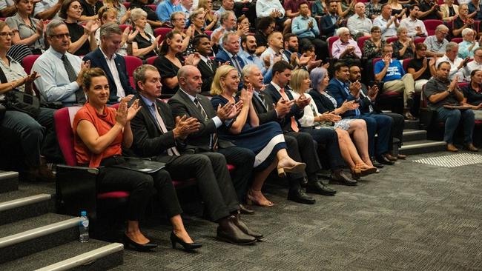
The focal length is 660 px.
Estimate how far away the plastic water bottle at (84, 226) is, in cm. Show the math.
Opposite edges: (84, 210), (84, 242)
True size ≈ 16.7 cm
Size in pixels = 242 − 210 = 32 px
Depth = focal length × true size ÷ size in pixels = 660 × 16.7 ÷ 32 = 344.4 cm
